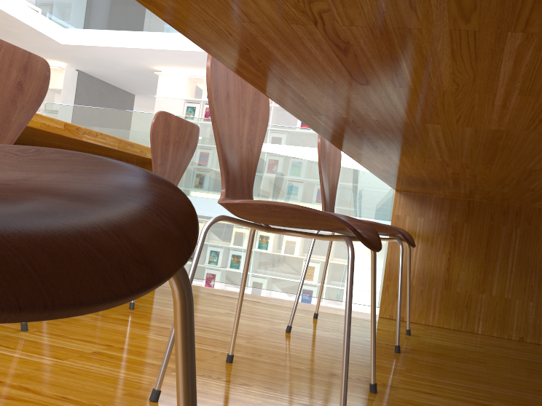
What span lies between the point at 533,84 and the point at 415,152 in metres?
0.72

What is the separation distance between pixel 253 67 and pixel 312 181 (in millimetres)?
2169

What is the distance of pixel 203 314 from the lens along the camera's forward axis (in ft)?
7.45

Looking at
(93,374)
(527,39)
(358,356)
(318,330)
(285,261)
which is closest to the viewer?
(527,39)

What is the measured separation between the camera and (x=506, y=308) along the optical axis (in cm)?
267

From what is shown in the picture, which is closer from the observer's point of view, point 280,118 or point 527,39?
point 527,39

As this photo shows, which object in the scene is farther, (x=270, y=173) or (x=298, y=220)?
(x=270, y=173)

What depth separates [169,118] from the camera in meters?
2.29

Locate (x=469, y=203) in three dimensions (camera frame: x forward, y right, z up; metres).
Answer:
(2.74, 0.84, 0.00)

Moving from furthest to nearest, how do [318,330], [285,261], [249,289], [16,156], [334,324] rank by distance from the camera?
[249,289]
[285,261]
[334,324]
[318,330]
[16,156]

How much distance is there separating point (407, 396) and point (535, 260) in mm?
1392

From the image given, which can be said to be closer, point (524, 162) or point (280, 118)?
point (524, 162)

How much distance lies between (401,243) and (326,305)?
23.0 feet

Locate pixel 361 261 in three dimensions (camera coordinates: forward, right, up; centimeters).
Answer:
(290, 41, -26)

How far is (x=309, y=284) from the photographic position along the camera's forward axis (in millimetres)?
2946

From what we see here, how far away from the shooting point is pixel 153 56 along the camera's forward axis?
29.0 feet

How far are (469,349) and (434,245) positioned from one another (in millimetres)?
593

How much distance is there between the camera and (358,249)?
9.53 ft

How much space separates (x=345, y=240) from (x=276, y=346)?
78cm

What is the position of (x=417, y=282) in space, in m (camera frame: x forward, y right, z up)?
(2.78, 0.63, -0.34)

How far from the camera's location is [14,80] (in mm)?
1511

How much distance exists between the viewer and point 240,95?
1.44m

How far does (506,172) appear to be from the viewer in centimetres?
158
